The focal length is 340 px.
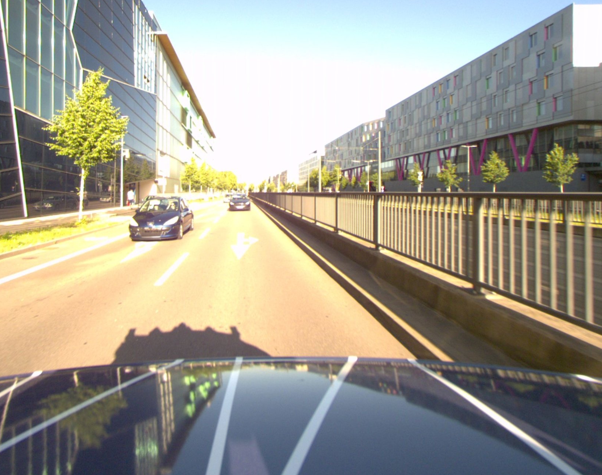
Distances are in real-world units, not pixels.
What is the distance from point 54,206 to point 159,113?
93.2 feet

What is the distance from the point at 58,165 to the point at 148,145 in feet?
65.2

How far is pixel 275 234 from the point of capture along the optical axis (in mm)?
13309

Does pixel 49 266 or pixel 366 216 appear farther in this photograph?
pixel 49 266

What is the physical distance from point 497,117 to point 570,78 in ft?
45.6

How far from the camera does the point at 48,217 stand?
17.7 metres

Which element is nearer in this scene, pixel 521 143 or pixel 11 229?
pixel 11 229

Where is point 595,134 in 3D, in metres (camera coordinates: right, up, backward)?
(42.26, 15.68, -56.62)

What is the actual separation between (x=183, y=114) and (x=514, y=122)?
191 feet

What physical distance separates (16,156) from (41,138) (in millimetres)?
2562

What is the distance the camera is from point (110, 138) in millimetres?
13474

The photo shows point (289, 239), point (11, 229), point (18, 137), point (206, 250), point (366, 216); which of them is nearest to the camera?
point (366, 216)

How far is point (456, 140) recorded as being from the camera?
77.3 metres

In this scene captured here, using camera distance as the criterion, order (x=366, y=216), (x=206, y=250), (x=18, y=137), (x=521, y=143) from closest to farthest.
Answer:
(x=366, y=216) < (x=206, y=250) < (x=18, y=137) < (x=521, y=143)

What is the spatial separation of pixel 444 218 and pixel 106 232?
14.0m

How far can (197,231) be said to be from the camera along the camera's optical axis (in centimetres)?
1402

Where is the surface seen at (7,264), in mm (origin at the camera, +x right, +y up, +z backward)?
(-7615, -778, -7651)

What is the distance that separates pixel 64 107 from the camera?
40.1 feet

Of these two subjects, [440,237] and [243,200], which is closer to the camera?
[440,237]

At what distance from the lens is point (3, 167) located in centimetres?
1358

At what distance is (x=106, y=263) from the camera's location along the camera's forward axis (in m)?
7.90

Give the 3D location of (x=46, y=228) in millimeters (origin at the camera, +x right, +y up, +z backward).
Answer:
(-11186, 272, -13069)

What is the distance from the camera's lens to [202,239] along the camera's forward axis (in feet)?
38.9
